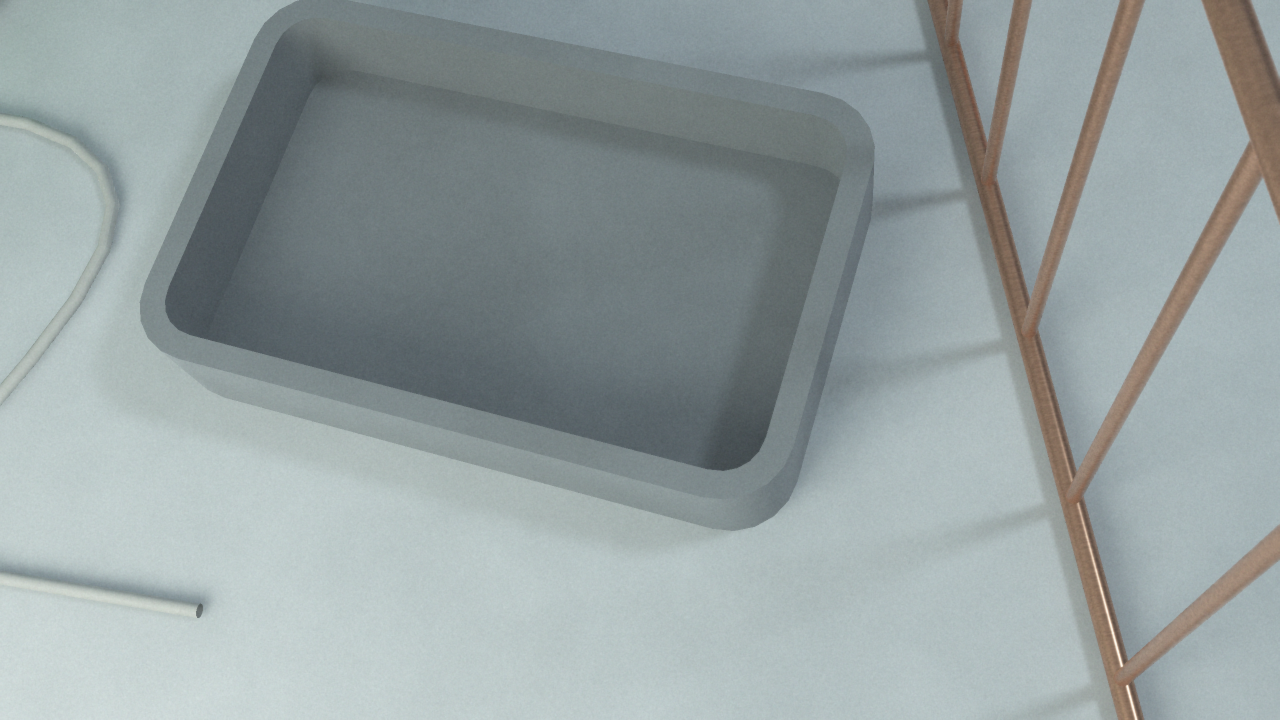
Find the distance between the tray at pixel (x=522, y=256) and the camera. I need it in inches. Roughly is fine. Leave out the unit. 16
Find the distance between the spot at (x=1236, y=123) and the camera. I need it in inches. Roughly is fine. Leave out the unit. 16
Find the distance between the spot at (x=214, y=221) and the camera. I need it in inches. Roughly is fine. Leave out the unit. 16
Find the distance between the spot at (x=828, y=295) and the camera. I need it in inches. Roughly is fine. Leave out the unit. 14
